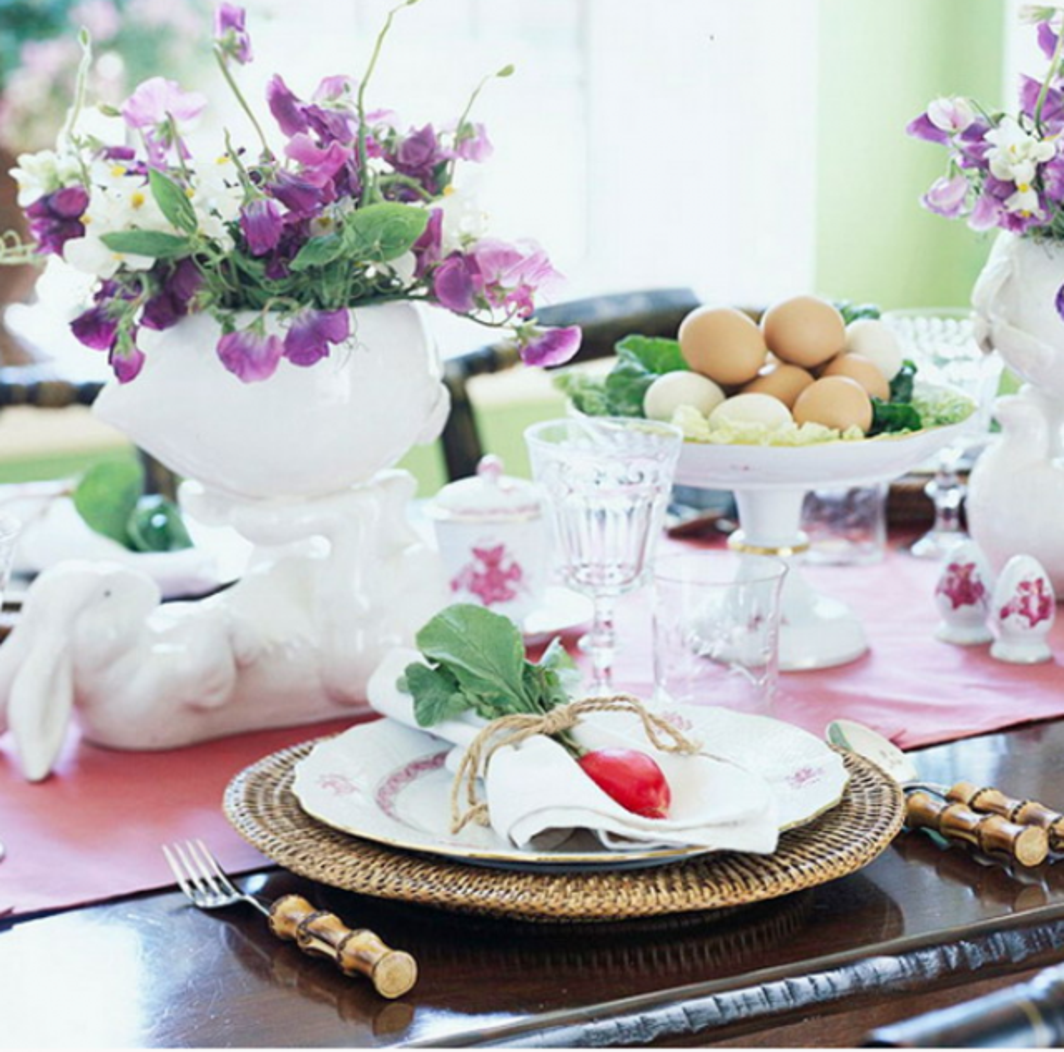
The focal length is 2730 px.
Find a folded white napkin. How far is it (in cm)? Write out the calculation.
Pixel: (577, 801)
Opposite edges: (371, 705), (777, 835)
Size in pixels = sqrt((777 - 371)^2 + (835 - 705)^2) = 426 px
True size: about 20.2 cm
Distance = focal length * true size / size in pixels = 2730 * 20.2 / 426 = 129.5 cm
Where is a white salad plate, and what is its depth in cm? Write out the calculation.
Pixel: (418, 790)
Opposite edges: (298, 800), (847, 775)
Size in pixels = sqrt((847 - 298)^2 + (800 - 775)^2) = 550 px
True size: about 27.6 cm
Distance = focal length * true size / size in pixels = 2730 * 27.6 / 550 = 137.0 cm
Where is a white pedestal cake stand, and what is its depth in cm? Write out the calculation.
Pixel: (780, 519)
Opposite edges: (803, 446), (803, 668)
Size in pixels = 668 - 446 = 222 px
True size: about 14.0 cm
Distance = focal length * true size / size in pixels = 2730 * 14.0 / 222 = 172.2 cm
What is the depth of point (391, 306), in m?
1.565
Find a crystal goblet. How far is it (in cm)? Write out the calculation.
Pixel: (605, 511)
Opposite edges: (602, 693), (605, 417)
Size in pixels = sqrt((605 - 602)^2 + (693 - 417)^2) = 276 px
True size: about 16.2 cm
Distance = focal length * true size / size in pixels = 2730 * 16.2 / 276 = 160.2 cm
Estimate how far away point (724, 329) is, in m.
1.759
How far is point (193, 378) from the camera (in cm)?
153.8
